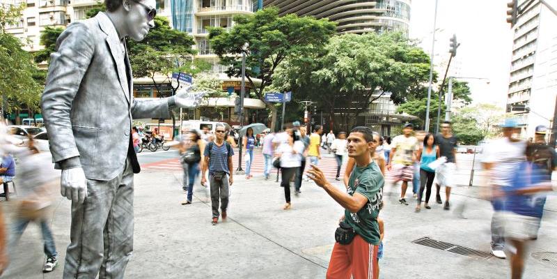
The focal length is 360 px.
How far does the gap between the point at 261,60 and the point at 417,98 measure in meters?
19.6

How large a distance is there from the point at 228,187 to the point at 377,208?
356 centimetres

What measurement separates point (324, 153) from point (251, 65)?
7.95 metres

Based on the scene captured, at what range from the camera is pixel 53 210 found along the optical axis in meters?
2.70

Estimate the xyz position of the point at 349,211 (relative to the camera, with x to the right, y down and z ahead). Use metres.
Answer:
(0.52, 0.53, 2.61)

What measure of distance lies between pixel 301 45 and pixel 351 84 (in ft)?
20.7

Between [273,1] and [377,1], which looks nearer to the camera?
[377,1]

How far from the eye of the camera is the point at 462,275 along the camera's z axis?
12.3ft

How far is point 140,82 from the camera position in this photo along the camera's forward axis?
41.8 m

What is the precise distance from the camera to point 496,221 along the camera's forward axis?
4430mm

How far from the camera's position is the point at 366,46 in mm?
31688

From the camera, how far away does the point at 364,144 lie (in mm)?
2627

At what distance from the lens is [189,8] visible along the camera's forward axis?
132ft

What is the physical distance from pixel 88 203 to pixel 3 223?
1.37 metres

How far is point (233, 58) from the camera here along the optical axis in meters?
25.8

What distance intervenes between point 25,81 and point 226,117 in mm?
29021

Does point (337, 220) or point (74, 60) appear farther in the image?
point (337, 220)

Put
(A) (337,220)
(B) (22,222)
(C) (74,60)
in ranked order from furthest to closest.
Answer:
(A) (337,220)
(B) (22,222)
(C) (74,60)

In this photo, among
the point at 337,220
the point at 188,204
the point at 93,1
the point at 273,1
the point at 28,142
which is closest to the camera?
the point at 28,142

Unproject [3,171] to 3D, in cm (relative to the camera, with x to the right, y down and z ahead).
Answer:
(-456, 53, 595)

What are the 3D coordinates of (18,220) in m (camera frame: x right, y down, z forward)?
(-2.06, 0.64, 2.83)

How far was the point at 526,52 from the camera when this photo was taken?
74812 millimetres

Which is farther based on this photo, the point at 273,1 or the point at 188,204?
the point at 273,1
